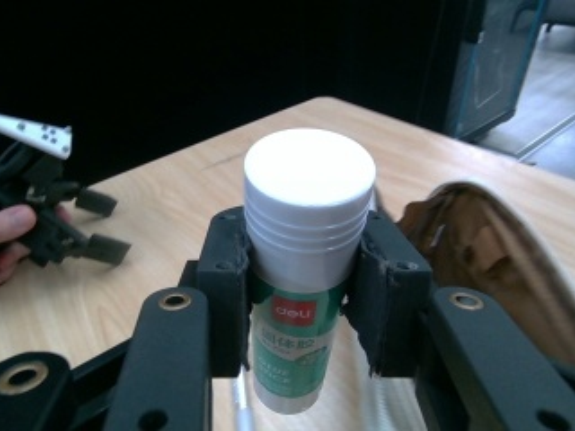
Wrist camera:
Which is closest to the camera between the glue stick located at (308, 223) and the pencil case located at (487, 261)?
The glue stick.
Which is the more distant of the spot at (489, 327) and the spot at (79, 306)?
The spot at (79, 306).
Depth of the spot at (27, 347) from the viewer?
29.9 centimetres.
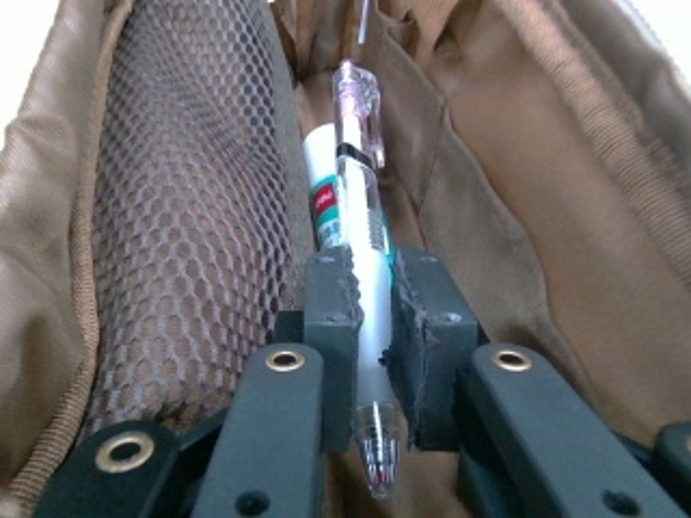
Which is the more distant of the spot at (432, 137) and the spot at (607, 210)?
The spot at (432, 137).
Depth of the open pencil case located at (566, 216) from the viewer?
8.9 centimetres.
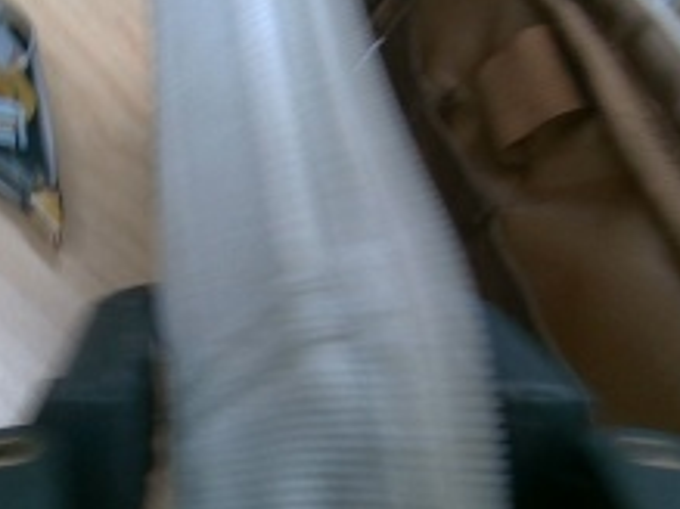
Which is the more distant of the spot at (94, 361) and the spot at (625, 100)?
The spot at (625, 100).
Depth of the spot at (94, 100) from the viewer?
22.3 centimetres.
